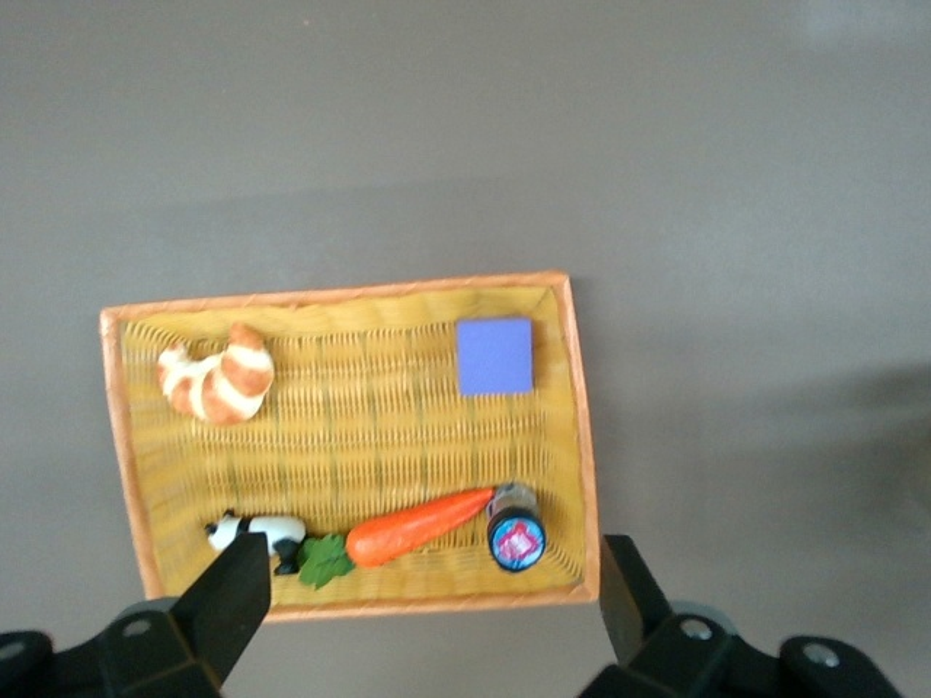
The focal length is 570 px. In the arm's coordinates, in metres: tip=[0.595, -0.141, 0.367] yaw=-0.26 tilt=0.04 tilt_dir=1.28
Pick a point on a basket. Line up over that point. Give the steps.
Basket: pixel (364, 432)
Spot straight below the gripper: (459, 405)
Offset right in the image ≈ -0.090 m
Offset up in the image ≈ -0.024 m
Image right, in the arm's axes = (cos(yaw), sin(yaw)) = (cos(-0.26), sin(-0.26)) = (0.966, -0.257)
Image up, in the arm's axes = (-sin(yaw), cos(yaw)) = (0.257, 0.966)
Move = offset right * image right + offset up * image up = -0.090 * (0.966, -0.257) + (-0.024) * (0.257, 0.966) = (-0.093, 0.000) m
Goal = tip + move = (0.595, -0.141) + (-0.093, 0.000) = (0.502, -0.141) m
Length of the move = sqrt((-0.093)^2 + 0.000^2) = 0.093 m
Lined up before the move (within 0.02 m)? 0.093 >= 0.02, so no
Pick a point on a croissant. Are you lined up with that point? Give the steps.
Croissant: pixel (221, 388)
Spot straight below the gripper: (459, 405)
Offset right in the image ≈ -0.202 m
Offset up in the image ≈ 0.024 m
Image right, in the arm's axes = (cos(yaw), sin(yaw)) = (cos(-0.26), sin(-0.26)) = (0.966, -0.257)
Image up, in the arm's axes = (-sin(yaw), cos(yaw)) = (0.257, 0.966)
Move = offset right * image right + offset up * image up = -0.202 * (0.966, -0.257) + 0.024 * (0.257, 0.966) = (-0.189, 0.075) m
Goal = tip + move = (0.595, -0.141) + (-0.189, 0.075) = (0.406, -0.066) m
Length of the move = sqrt((-0.189)^2 + 0.075^2) = 0.203 m
Lined up (within 0.02 m)? 0.203 >= 0.02, so no
